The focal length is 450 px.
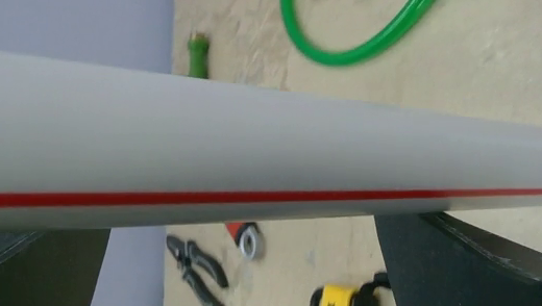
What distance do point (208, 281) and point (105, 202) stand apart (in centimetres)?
50.6

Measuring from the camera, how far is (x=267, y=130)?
0.274ft

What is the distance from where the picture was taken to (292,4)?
0.438 m

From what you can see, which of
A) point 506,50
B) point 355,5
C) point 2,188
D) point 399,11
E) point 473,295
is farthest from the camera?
point 355,5

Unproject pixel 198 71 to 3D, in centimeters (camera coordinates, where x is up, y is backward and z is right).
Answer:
(10.7, -58.0, -9.5)

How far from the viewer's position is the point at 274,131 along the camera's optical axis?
0.084 metres

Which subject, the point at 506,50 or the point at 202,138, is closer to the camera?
the point at 202,138

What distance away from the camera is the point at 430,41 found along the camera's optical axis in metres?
0.307

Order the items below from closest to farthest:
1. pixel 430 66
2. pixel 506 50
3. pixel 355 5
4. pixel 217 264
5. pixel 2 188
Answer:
1. pixel 2 188
2. pixel 506 50
3. pixel 430 66
4. pixel 355 5
5. pixel 217 264

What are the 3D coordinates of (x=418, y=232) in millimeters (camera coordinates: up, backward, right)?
(-19, -113, 35)

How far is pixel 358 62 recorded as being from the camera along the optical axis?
364 millimetres

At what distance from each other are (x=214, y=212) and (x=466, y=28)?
10.22 inches

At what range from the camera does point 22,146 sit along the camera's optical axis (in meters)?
0.063

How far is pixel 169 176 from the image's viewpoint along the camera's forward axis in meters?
0.074

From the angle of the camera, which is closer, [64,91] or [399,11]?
[64,91]

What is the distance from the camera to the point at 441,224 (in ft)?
0.362

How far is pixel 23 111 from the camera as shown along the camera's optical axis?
0.210 feet

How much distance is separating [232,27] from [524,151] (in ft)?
1.510

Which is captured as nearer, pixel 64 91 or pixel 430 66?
pixel 64 91

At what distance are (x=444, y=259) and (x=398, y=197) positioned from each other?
0.051 feet

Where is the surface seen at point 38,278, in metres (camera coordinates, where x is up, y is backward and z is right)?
(-0.027, -0.094, -0.049)

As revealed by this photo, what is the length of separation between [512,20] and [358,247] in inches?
7.49

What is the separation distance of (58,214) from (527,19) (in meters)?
0.270
